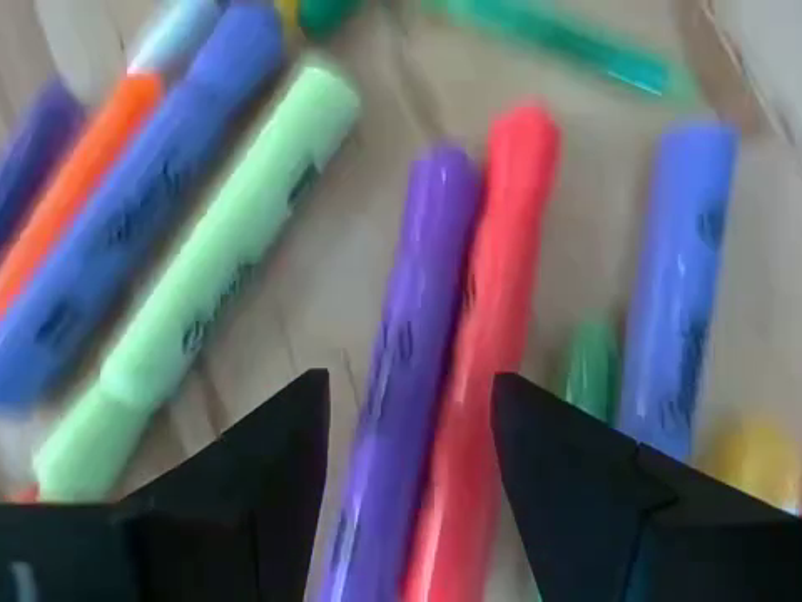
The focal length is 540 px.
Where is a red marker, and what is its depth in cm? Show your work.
Location: (458, 512)
Edges: (455, 350), (519, 362)
Apparent size = √((519 - 455)² + (362 - 350)²) = 65 px
Real size ≈ 1.5 cm
Distance = focal length · real size / apparent size = 540 · 1.5 / 65 = 12.5 cm
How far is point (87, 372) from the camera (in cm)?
13.3
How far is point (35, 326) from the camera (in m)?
0.123
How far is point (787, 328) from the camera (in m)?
0.131
